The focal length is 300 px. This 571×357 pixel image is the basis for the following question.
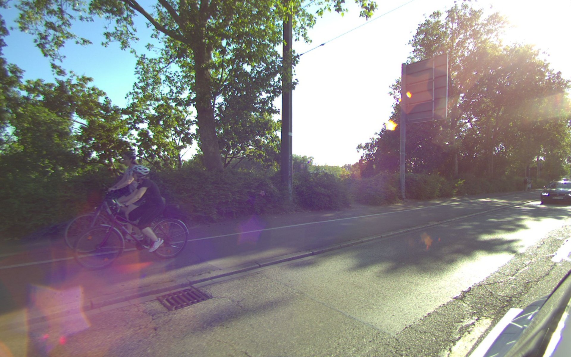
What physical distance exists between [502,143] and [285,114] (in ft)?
116

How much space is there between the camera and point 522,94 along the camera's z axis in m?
23.4

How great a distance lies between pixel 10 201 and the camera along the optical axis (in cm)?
607

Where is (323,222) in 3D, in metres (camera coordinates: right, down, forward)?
(1.23, 1.35, 8.70)

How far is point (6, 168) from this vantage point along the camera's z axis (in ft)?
21.6

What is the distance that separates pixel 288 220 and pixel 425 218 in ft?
15.5

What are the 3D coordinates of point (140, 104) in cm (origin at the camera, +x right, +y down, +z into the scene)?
(-794, -383, 1660)

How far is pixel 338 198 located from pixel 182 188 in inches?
262

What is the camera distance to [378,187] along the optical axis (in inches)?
596

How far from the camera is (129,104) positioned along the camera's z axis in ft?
53.1

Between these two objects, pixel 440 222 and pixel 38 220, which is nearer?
pixel 38 220

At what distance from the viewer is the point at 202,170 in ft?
30.0

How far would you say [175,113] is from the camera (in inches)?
708

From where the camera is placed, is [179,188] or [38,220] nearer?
[38,220]

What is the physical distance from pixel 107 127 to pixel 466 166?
3131cm

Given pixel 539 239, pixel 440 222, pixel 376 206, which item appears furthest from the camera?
pixel 376 206

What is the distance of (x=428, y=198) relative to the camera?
58.1 ft

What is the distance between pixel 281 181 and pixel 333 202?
265 centimetres

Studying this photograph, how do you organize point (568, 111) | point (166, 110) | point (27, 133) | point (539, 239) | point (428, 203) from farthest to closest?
point (568, 111)
point (166, 110)
point (428, 203)
point (27, 133)
point (539, 239)

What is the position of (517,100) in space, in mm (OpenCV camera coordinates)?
(18231, -5546, 22858)

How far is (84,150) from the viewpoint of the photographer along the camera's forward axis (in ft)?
43.8

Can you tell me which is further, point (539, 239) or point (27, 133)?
point (27, 133)

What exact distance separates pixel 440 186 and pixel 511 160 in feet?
67.8
